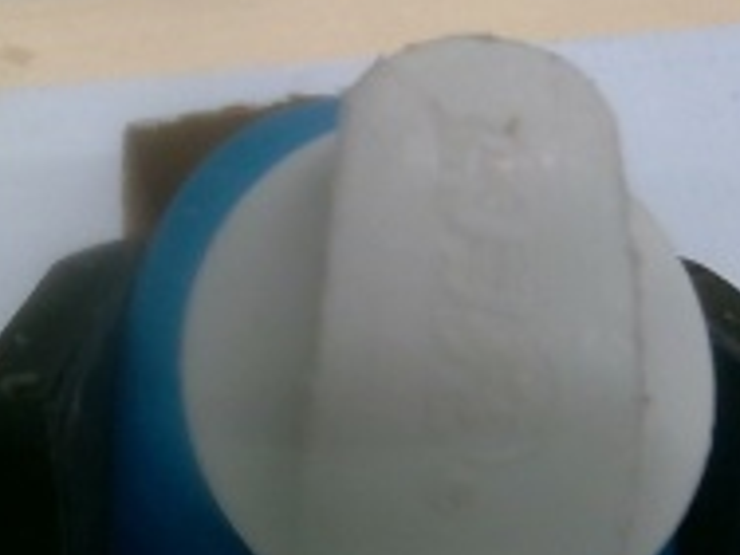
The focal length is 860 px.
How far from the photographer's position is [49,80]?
55.2 cm

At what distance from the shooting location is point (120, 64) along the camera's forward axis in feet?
1.83

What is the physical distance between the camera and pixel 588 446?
0.06 meters

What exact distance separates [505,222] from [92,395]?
0.04 meters

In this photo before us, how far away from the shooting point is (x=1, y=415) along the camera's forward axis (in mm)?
67

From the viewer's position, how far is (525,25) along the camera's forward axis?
589 mm

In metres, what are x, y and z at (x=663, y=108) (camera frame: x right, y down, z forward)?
(0.184, -0.108, 0.557)

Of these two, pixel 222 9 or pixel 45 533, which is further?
pixel 222 9

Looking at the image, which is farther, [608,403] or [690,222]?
[690,222]

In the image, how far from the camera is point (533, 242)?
0.202ft

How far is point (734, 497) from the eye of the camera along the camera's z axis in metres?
0.08

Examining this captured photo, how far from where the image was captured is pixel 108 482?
80 mm

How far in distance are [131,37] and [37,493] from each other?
545 millimetres

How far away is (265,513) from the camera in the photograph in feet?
0.20

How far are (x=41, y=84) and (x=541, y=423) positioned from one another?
0.56 meters

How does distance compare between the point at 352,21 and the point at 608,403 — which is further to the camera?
the point at 352,21

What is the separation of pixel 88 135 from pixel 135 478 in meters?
0.49

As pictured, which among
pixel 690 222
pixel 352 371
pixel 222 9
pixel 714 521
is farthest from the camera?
pixel 222 9

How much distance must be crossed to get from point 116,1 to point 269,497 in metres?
0.58

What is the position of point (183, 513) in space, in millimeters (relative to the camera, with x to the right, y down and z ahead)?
(-17, 21, 75)

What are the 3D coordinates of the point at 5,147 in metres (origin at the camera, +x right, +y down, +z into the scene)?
(-0.233, -0.083, 0.523)

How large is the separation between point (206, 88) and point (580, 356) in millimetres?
512

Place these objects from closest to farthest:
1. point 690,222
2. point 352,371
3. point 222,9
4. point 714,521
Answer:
point 352,371, point 714,521, point 690,222, point 222,9
